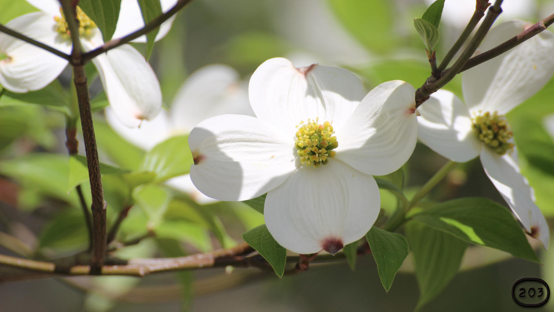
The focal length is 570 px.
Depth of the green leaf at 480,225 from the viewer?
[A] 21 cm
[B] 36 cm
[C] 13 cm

[A] 21 cm

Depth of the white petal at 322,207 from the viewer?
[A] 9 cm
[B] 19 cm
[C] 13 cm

[B] 19 cm

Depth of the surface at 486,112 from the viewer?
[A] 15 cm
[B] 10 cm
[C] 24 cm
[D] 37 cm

[C] 24 cm

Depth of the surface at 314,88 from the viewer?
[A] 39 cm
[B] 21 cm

[B] 21 cm

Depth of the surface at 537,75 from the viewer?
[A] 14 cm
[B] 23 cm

[B] 23 cm

